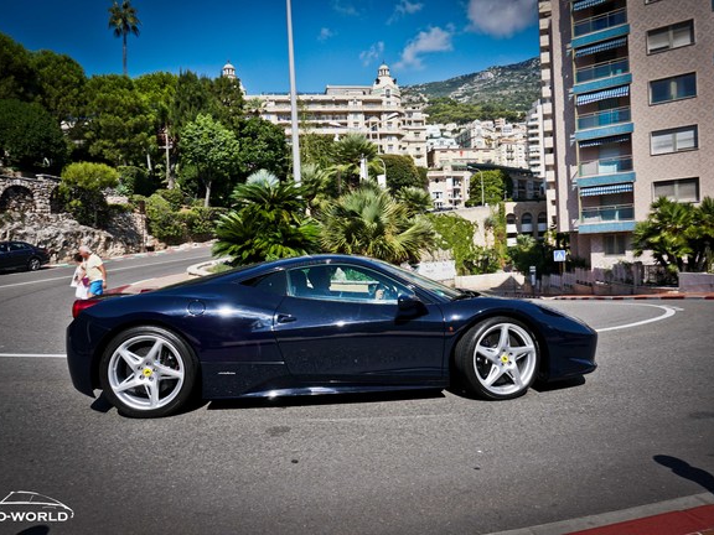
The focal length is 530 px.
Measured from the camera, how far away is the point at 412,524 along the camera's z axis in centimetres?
250

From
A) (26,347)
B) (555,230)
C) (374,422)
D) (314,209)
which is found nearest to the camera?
(374,422)

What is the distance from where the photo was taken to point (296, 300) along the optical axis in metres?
4.26

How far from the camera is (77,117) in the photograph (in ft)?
150

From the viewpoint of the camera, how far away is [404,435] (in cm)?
361

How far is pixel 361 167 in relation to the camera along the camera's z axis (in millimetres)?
23531

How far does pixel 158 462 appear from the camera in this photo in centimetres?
329

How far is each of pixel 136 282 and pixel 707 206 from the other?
24799 mm

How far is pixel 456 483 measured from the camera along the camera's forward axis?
290 cm

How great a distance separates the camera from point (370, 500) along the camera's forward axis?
2738mm

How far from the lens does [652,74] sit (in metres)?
33.7

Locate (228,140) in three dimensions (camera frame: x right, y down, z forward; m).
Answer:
(-12.06, -11.95, 50.06)

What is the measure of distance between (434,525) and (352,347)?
5.78 feet

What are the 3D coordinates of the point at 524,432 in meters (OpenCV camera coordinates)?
(1.14, 1.12, 3.60)

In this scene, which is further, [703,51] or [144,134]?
[144,134]

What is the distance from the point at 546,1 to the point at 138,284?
53163 mm

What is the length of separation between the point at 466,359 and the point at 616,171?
35.9m

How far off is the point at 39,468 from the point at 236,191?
8.68 m

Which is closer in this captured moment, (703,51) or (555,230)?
(703,51)

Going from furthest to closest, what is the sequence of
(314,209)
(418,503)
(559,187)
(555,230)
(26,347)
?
(555,230)
(559,187)
(314,209)
(26,347)
(418,503)

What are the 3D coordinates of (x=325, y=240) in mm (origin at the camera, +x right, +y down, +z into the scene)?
(-924, -779, 15565)

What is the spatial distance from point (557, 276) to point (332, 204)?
82.1 feet

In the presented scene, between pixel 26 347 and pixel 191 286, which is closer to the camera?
pixel 191 286
